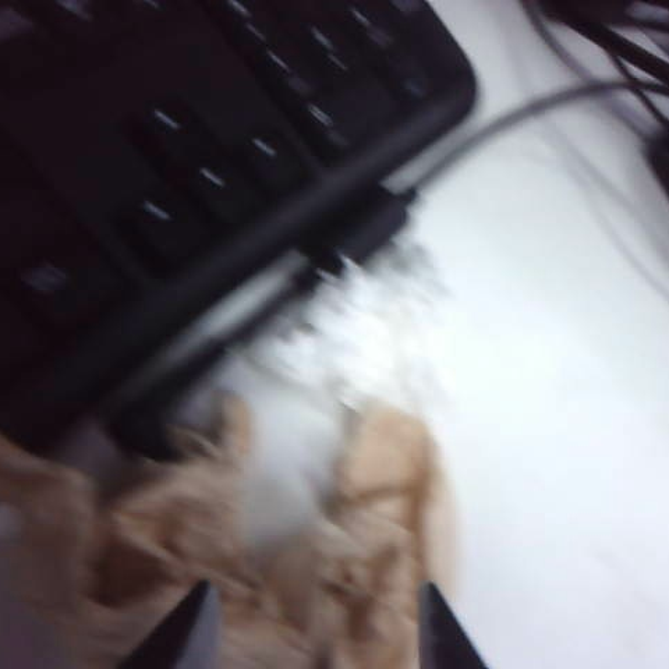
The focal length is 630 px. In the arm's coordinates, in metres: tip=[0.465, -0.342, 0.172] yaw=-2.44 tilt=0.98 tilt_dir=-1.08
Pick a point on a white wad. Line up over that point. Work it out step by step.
White wad: pixel (360, 321)
Where the gripper would land: (259, 604)
Offset right in the picture: about 0.018 m
Offset up in the picture: about 0.070 m
Picture right, in the arm's axes = (cos(yaw), sin(yaw)) = (cos(-2.44), sin(-2.44)) = (-0.764, -0.645)
Picture up, in the arm's axes = (-sin(yaw), cos(yaw)) = (0.645, -0.764)
Move = offset right * picture right + offset up * picture up = 0.018 * (-0.764, -0.645) + 0.070 * (0.645, -0.764) = (0.031, -0.065) m
Goal = tip + move = (0.465, -0.342) + (0.031, -0.065) = (0.496, -0.407) m
Distance to move = sqrt(0.031^2 + (-0.065)^2) = 0.072 m
Lined up before the move (within 0.02 m)? 0.072 >= 0.02, so no
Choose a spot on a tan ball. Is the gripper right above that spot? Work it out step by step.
Tan ball: pixel (340, 545)
Where the gripper would land: (259, 604)
Offset right in the picture: about 0.019 m
Offset up in the picture: about 0.014 m
Picture right, in the arm's axes = (cos(yaw), sin(yaw)) = (cos(-2.44), sin(-2.44)) = (-0.764, -0.645)
Picture up, in the arm's axes = (-sin(yaw), cos(yaw)) = (0.645, -0.764)
Move = offset right * picture right + offset up * picture up = 0.019 * (-0.764, -0.645) + 0.014 * (0.645, -0.764) = (-0.005, -0.023) m
Goal = tip + move = (0.465, -0.342) + (-0.005, -0.023) = (0.460, -0.365) m
Distance to move = sqrt((-0.005)^2 + (-0.023)^2) = 0.024 m
Lined up (within 0.02 m)? 0.024 >= 0.02, so no
